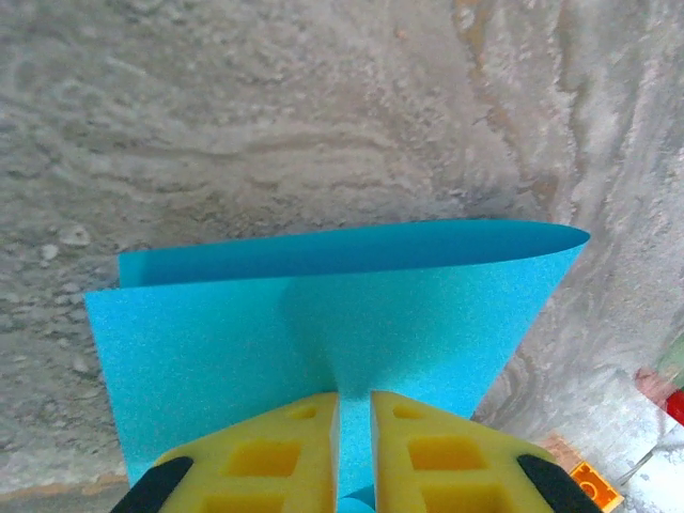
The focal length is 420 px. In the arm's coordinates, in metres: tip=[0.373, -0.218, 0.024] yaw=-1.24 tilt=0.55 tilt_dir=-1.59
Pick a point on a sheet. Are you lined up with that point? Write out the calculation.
Sheet: at (322, 332)
Going straight down, the gripper lands at: (343, 400)
Error right in the image ≈ -0.005 m
Error up in the image ≈ 0.024 m
Image right, in the arm's axes = (cos(yaw), sin(yaw)) = (cos(-1.24), sin(-1.24)) = (0.325, -0.946)
Image up, in the arm's axes = (-sin(yaw), cos(yaw)) = (0.946, 0.325)
Move = error right × image right + error up × image up = -0.005 × (0.325, -0.946) + 0.024 × (0.946, 0.325) = (0.021, 0.013) m
Goal = tip + move = (0.373, -0.218) + (0.021, 0.013) = (0.394, -0.205) m
Distance to move = √(0.021² + 0.013²) = 0.025 m
Lined up (within 0.02 m)? 0.025 ≥ 0.02, so no
